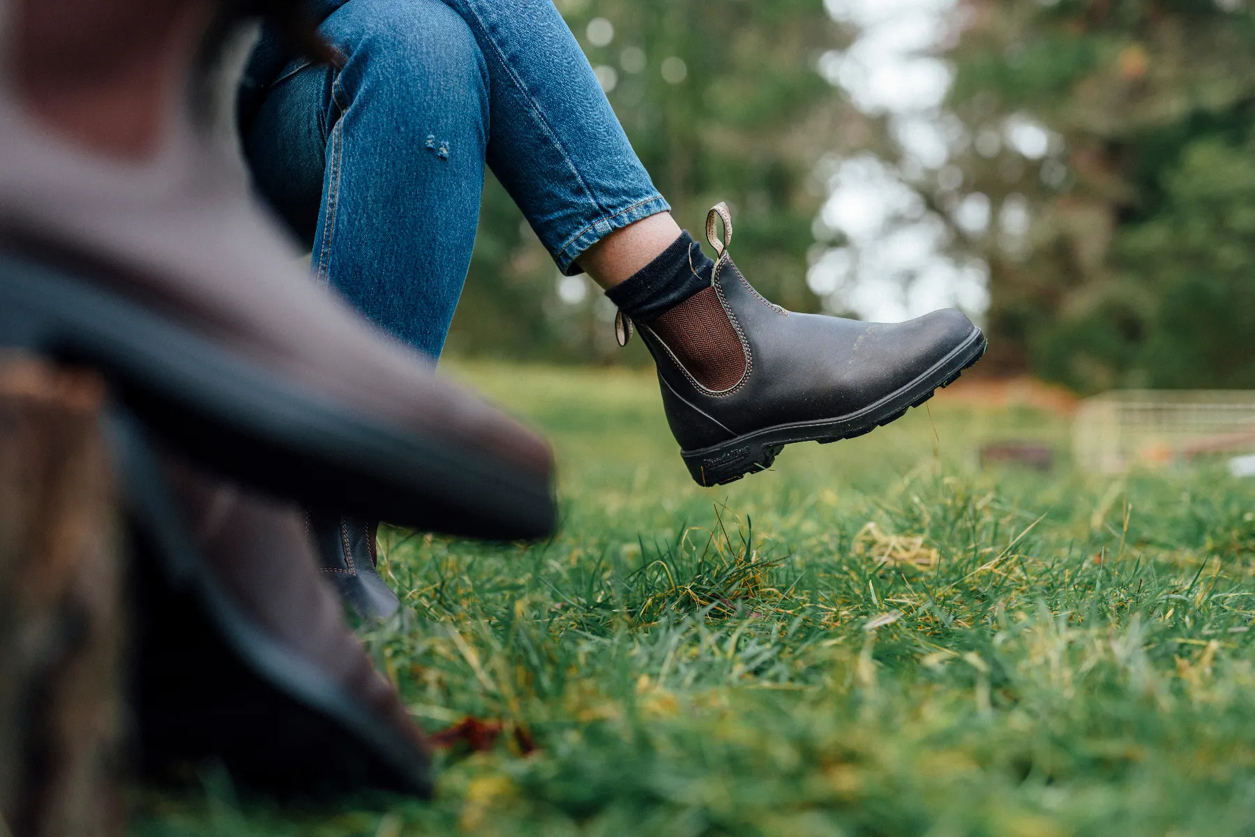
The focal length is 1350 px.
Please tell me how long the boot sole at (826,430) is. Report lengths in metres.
0.28 m
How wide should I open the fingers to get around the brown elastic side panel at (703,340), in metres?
0.06 m
